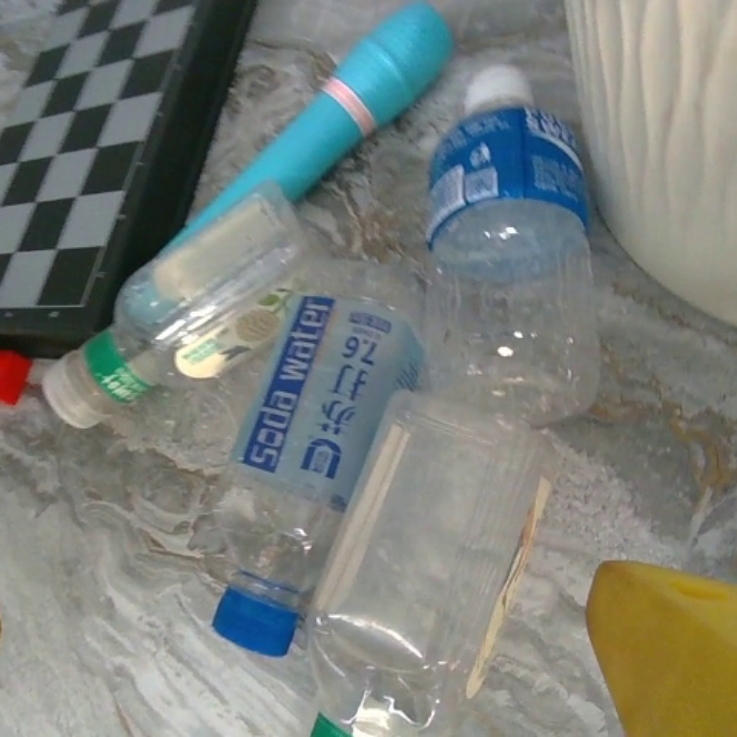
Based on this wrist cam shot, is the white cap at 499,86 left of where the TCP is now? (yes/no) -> no
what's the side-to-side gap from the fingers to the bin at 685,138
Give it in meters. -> right: 0.109 meters
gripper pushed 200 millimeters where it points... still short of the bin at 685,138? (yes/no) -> no
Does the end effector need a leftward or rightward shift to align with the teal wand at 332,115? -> right
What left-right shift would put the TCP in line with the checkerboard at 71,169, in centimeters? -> left: 14.5 centimeters
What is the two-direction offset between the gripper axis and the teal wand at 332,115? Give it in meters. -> right: 0.024 meters, then up: 0.058 meters
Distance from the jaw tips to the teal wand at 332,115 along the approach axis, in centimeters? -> 28.1 centimeters
